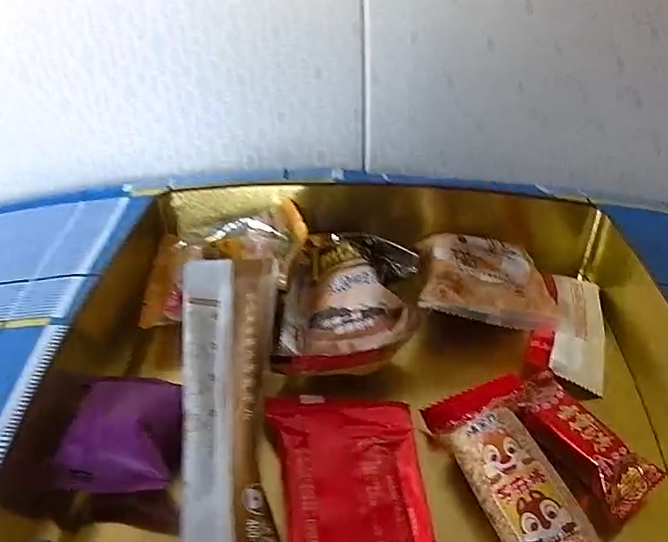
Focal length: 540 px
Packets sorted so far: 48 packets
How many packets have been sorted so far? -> 48 packets
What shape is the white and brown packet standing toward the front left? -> It is a long, narrow stick shape.
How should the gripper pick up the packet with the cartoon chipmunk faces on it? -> Grip it gently to avoid crushing it
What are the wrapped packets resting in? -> They are in a shallow, shiny gold-coloured tray or box.
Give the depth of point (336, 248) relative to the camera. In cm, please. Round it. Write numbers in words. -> thirty centimetres
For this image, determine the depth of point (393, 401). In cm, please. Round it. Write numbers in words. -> twenty-four centimetres
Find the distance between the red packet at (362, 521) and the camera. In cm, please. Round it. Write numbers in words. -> eighteen centimetres
